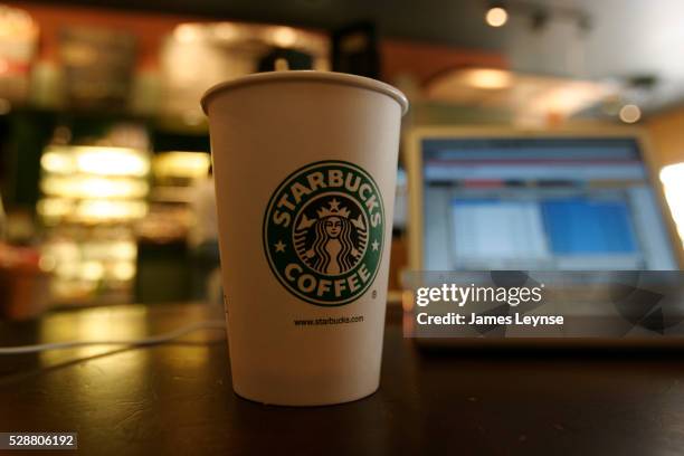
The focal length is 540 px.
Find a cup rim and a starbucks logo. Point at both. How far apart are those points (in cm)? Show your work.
Cup rim: pixel (307, 76), depth ≈ 24.0 cm
Starbucks logo: pixel (325, 233), depth ≈ 24.3 cm
Offset in the image plane ≈ 6.9 cm
Depth offset = 24.3 − 24.0 = 0.3 cm
Straight-line distance = √(offset in the image plane² + depth offset²) = √(6.9² + 0.3²) = 6.9 cm
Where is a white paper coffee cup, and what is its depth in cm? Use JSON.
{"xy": [305, 230], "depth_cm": 24.2}
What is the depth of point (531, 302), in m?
0.320
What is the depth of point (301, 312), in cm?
24.0
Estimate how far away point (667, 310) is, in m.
0.330
